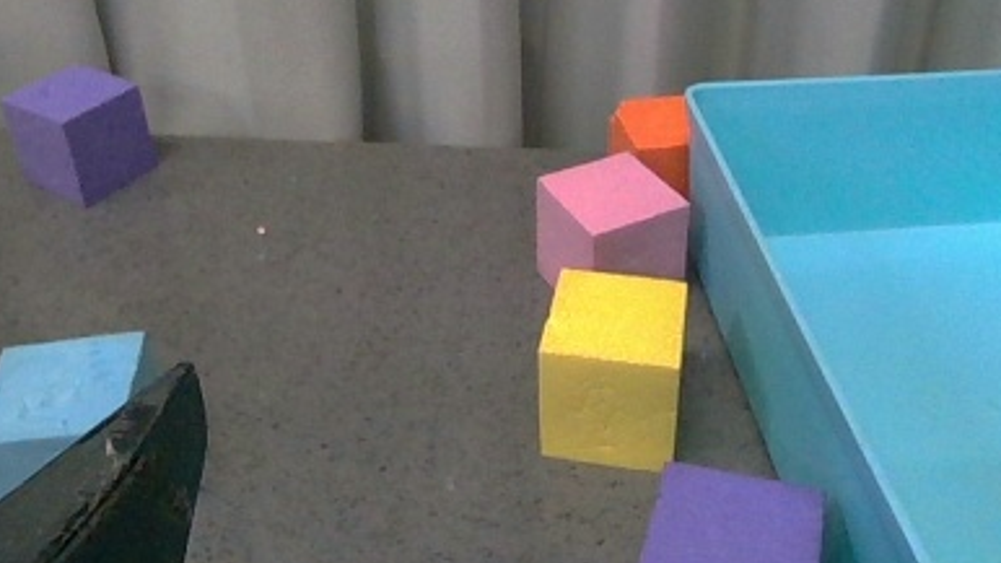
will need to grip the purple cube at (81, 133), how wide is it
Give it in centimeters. roughly 8.0 centimeters
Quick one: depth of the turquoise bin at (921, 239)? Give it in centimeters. roughly 60.4 centimeters
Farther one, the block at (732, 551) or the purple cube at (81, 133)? the purple cube
